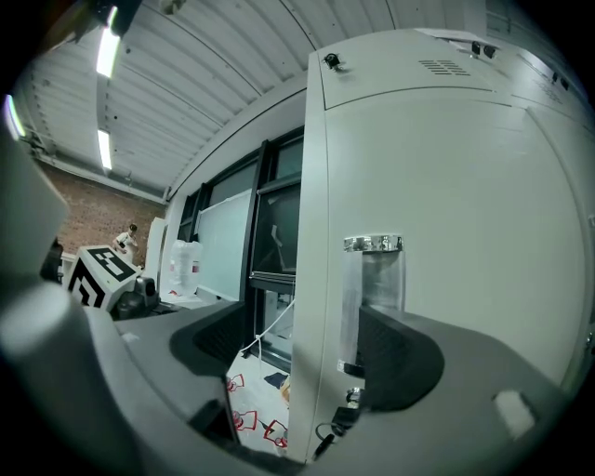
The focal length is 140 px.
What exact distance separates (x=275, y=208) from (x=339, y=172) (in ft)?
4.075

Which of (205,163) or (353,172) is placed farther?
(205,163)

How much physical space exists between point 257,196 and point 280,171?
1.420 feet

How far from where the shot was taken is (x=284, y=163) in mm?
1457

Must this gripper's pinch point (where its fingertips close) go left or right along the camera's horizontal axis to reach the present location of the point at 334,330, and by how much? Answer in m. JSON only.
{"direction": "right", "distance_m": 0.034}

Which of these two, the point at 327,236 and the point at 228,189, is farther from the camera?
the point at 228,189

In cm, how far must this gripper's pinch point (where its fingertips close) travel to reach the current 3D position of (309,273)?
2.8

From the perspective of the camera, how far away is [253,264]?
1.150 m

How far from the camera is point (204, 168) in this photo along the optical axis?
195.3 centimetres

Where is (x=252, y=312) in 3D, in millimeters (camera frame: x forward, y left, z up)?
(1109, 415, -675)

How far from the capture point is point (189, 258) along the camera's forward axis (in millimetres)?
967

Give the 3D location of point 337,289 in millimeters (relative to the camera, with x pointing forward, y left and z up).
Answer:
(102, -29, -41)

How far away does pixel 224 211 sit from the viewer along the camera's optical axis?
1.723 metres

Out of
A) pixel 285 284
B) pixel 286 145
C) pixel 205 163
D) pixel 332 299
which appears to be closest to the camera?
pixel 332 299

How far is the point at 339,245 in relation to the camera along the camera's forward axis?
109 millimetres

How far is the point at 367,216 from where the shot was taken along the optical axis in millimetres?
102

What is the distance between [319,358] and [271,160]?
5.643ft

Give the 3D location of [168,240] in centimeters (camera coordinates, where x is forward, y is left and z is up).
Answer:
(236.7, 280.8, -9.3)

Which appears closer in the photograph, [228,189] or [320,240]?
[320,240]

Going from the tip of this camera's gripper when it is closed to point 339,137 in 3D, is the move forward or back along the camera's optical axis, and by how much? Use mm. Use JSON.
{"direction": "forward", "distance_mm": 23}

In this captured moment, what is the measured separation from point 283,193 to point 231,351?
1297 millimetres

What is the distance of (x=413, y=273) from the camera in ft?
0.254

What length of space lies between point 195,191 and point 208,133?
148.9 centimetres

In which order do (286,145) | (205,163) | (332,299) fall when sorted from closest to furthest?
(332,299)
(286,145)
(205,163)

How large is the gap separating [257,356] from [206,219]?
200.8 centimetres

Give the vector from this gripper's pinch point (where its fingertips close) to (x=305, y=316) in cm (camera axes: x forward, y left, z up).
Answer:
(0.3, -1.2, -1.6)

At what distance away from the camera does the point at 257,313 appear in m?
1.148
